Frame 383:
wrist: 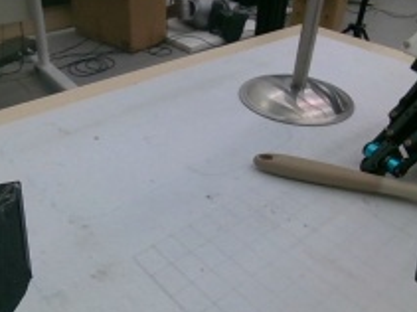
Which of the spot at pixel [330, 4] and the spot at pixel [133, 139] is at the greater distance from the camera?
spot at pixel [330, 4]
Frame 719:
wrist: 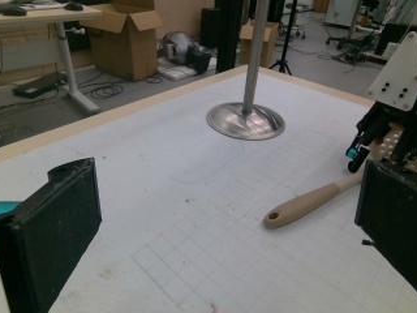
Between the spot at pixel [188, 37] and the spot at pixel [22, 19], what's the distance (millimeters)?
1548
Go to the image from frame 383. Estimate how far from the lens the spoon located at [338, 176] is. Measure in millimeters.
417
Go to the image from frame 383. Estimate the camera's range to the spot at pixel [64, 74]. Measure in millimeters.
2099
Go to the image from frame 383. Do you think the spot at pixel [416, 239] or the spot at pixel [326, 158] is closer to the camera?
spot at pixel [416, 239]
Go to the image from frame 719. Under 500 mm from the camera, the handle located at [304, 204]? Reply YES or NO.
YES.
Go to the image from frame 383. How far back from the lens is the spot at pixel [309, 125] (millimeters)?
526
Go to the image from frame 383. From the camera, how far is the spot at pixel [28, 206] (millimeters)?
371
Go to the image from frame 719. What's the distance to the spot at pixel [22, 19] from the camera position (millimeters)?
1245
